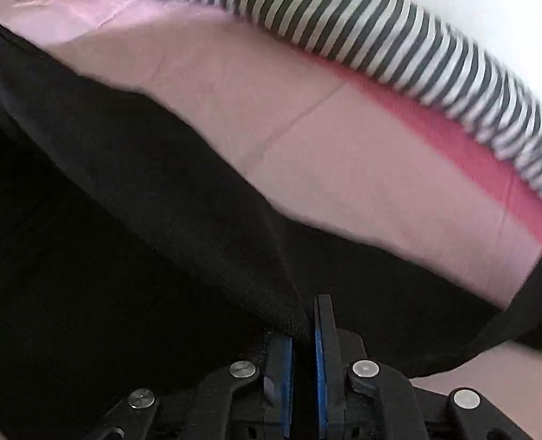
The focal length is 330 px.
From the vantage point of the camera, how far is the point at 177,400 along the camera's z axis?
0.071 m

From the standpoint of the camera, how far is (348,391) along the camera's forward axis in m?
0.072

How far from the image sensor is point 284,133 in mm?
287

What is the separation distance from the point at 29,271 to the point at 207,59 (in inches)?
10.31

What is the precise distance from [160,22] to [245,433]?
0.414 metres

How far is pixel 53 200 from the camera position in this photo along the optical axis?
8.67 inches

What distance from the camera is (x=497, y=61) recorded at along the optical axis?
319 millimetres

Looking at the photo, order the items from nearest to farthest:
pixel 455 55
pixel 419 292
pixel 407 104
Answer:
pixel 419 292
pixel 455 55
pixel 407 104

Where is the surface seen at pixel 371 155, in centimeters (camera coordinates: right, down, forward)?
(9.4, -6.1, 29.4)

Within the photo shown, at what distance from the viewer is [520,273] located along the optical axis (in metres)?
0.272

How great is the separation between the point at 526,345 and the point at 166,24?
537 millimetres

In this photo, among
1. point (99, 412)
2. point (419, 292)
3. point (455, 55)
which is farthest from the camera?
point (455, 55)

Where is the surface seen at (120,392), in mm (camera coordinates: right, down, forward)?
(-102, 112, 180)

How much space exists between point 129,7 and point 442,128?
1.391 ft

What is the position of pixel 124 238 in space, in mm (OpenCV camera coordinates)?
(-107, 13, 222)

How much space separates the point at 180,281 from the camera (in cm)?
21.7

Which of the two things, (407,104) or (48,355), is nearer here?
(48,355)

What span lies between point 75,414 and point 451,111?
0.445 meters

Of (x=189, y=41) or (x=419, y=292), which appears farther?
(x=189, y=41)

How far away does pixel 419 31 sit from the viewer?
0.927 feet

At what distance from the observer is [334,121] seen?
0.996 ft

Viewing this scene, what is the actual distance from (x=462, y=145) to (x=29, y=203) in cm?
43.7

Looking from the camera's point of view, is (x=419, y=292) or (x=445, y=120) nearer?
(x=419, y=292)
